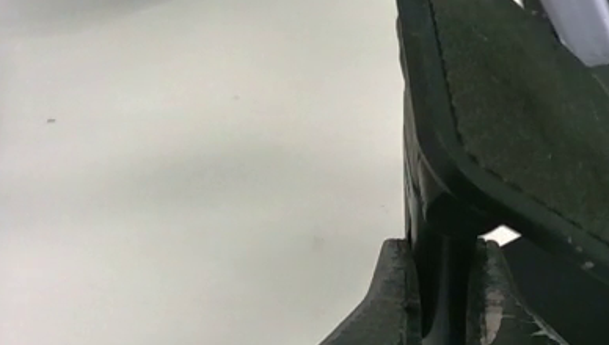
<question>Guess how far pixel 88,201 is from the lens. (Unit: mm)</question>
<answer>421</answer>
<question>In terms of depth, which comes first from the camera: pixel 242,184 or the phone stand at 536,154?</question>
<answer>phone stand at 536,154</answer>
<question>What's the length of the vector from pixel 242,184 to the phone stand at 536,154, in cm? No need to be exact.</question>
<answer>33</answer>
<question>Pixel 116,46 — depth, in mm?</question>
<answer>445</answer>
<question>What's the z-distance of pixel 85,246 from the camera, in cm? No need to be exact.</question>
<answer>41</answer>
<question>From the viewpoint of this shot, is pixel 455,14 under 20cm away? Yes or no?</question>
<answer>yes</answer>
